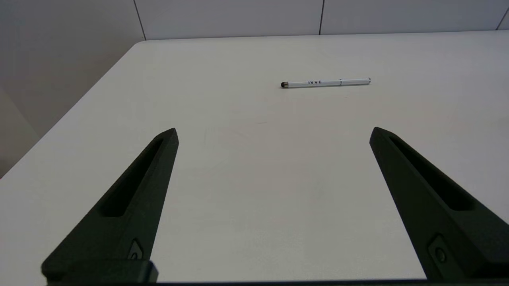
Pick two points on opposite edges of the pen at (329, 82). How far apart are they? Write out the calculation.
Real size ≈ 14.3 cm
Edge pixels: (280, 85), (370, 80)
Size in the image = √((370 − 280)² + (85 − 80)²) = 90 px
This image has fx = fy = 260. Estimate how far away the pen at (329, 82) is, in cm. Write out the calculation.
Distance = focal length × real size / size in the image = 260 × 14.3 / 90 = 41.3 cm
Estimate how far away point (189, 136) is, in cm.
31.8
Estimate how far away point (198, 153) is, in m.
0.294
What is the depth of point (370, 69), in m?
0.447
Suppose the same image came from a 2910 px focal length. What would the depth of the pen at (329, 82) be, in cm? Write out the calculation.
Distance = focal length × real size / size in the image = 2910 × 14.3 / 90 = 462.4 cm
